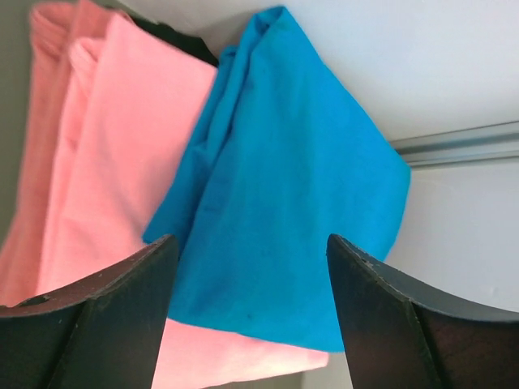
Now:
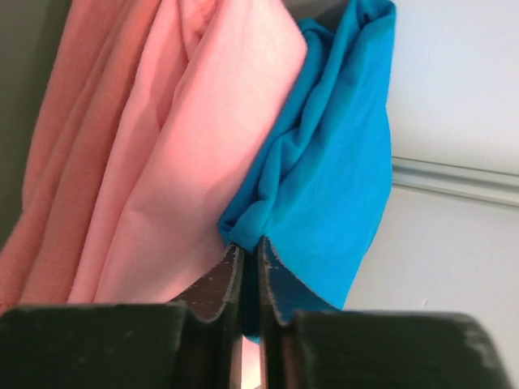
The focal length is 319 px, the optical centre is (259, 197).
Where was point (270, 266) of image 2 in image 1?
on the gripper
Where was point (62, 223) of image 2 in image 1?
[24, 236]
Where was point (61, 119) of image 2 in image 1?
[28, 172]
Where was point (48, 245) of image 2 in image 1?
[16, 252]
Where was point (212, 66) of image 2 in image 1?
[104, 110]
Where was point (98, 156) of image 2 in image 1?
[42, 188]
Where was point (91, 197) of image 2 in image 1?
[40, 216]
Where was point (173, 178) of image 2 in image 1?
[93, 194]
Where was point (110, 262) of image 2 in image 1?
[54, 259]
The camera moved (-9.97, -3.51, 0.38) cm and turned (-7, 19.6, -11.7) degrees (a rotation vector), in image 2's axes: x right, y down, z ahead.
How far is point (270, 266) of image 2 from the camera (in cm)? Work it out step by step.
Same point in image 1: it moves with the camera, so can't triangulate
Depth ≈ 10.3 cm
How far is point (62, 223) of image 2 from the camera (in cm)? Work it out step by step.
Same point in image 1: (24, 236)
Lens distortion: small
Corrected for the turn = (24, 236) rotated by (7, -19.6, 11.7) degrees = (-214, 121)
Shift in x = -214 − 62 = -276 px
Pixels from centre = -214 − 259 = -473 px
Depth = (focal length × move right − pixels from centre × move ahead) / shift = (319 × (-9.97) − (-473) × 0.38) / (-276) = (-3180.43 − (-179.74)) / (-276) = -3000.69 / (-276) = 10.9 cm
